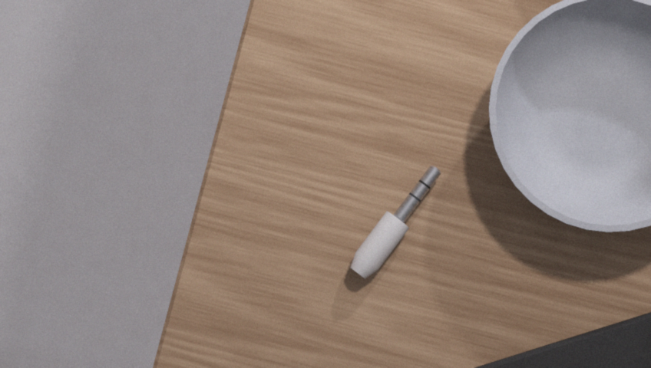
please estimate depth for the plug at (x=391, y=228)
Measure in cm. ~76 centimeters.
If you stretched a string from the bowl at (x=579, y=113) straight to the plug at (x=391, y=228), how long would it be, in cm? ~10 centimeters.
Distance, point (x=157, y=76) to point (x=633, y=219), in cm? ~88 centimeters.
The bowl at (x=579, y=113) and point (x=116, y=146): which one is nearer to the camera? The bowl at (x=579, y=113).
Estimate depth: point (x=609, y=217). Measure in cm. ~75 centimeters.
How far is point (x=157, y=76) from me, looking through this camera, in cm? ~157 centimeters.
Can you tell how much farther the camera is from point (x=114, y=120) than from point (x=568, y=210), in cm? ~82 centimeters.
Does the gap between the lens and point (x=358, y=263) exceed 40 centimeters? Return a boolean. True
